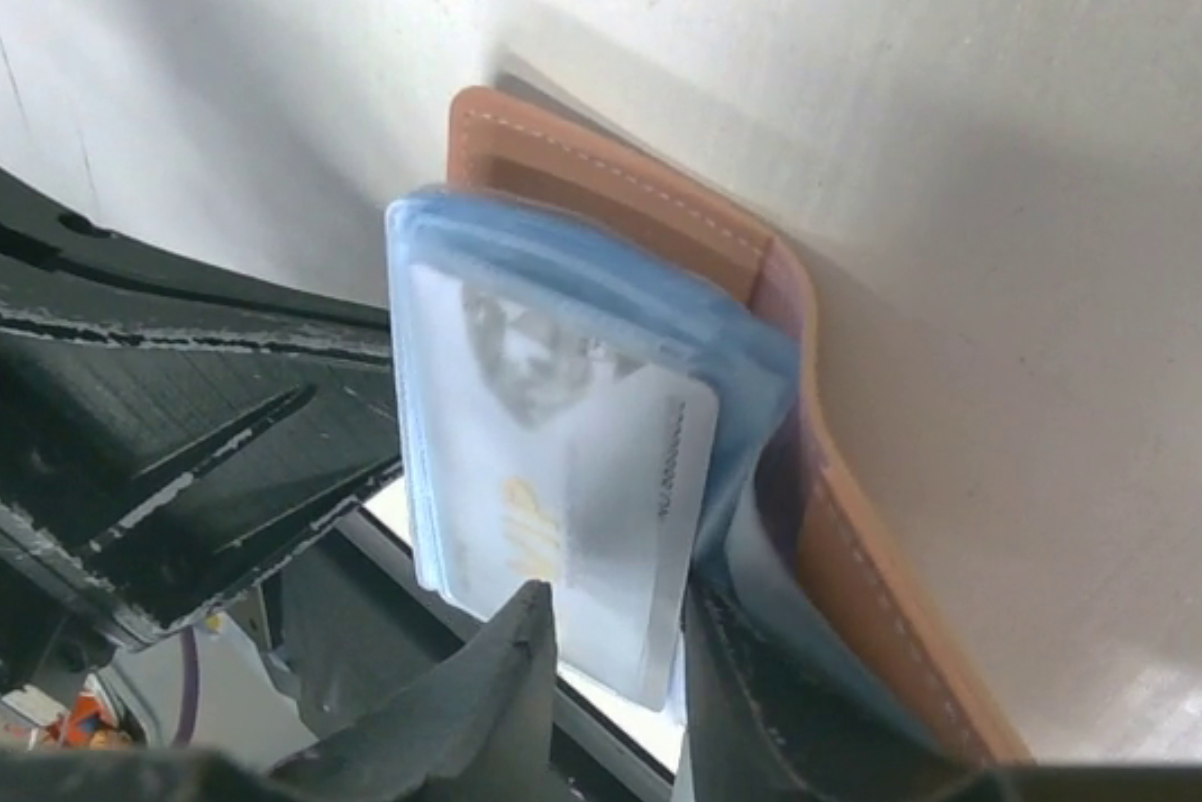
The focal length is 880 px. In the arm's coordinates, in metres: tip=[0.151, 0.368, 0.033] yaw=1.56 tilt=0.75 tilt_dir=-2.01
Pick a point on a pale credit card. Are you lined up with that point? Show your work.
Pale credit card: at (560, 472)
Going straight down, the gripper lands at: (633, 584)
Offset right in the image ~ -0.012 m
Offset up in the image ~ 0.020 m
Image right, in the arm's axes = (cos(yaw), sin(yaw)) = (cos(1.56), sin(1.56)) = (0.011, 1.000)
Image up, in the arm's axes = (-sin(yaw), cos(yaw)) = (-1.000, 0.011)
Move = offset right * image right + offset up * image up = -0.012 * (0.011, 1.000) + 0.020 * (-1.000, 0.011) = (-0.020, -0.012) m
Target = tip + move = (0.151, 0.368) + (-0.020, -0.012) = (0.131, 0.356) m
Distance to move = sqrt((-0.020)**2 + (-0.012)**2) = 0.023 m
Lined up (within 0.02 m)? 0.023 >= 0.02, so no
